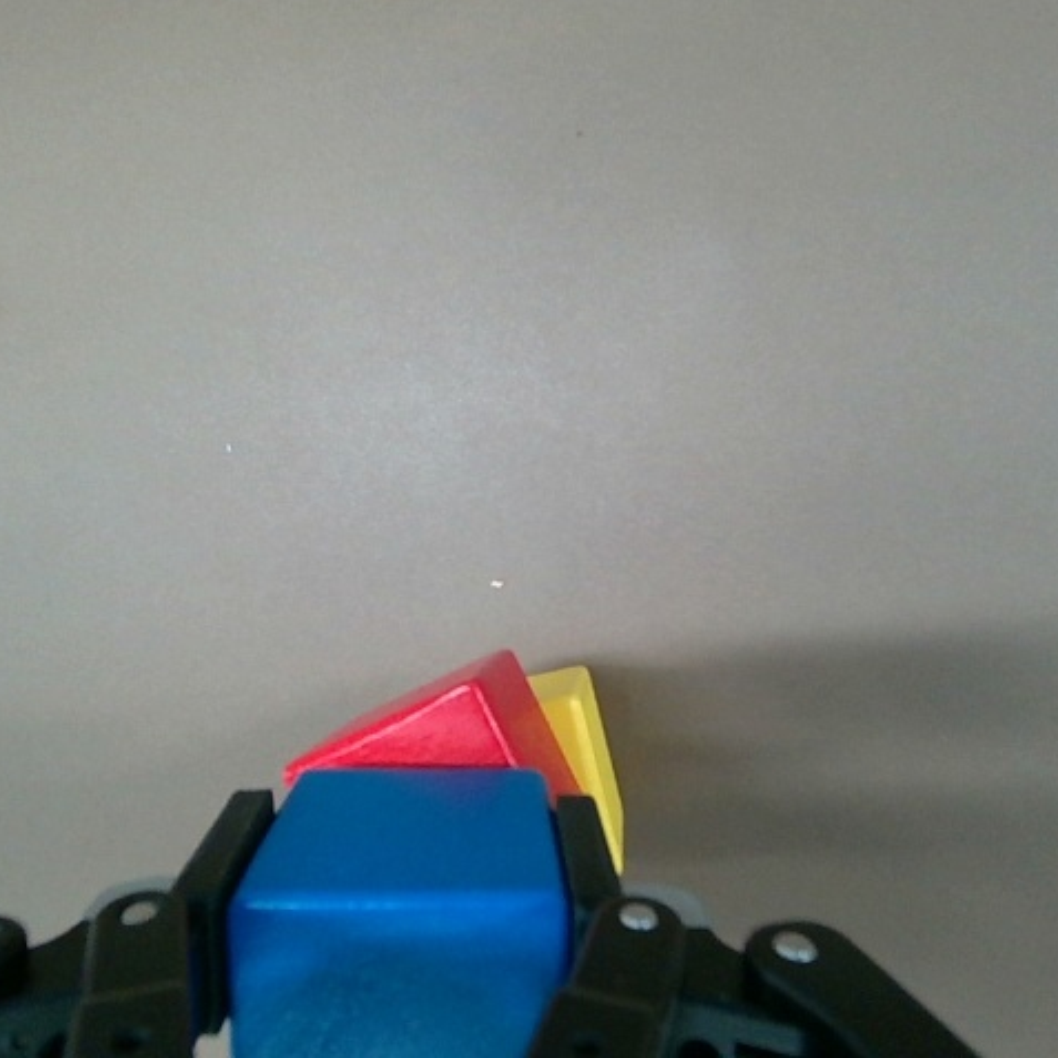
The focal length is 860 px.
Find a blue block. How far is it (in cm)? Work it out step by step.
Location: (398, 912)
Opposite edges: (229, 913), (571, 913)
Size in the image = 571 - 229 = 342 px
Actual size ≈ 4.8 cm
Distance = focal length · actual size / size in the image = 860 · 4.8 / 342 = 12.1 cm
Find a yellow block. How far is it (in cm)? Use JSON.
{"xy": [566, 697], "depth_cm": 22.1}
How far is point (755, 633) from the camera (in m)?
0.26
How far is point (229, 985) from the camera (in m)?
0.12
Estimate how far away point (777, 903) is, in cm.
25.6
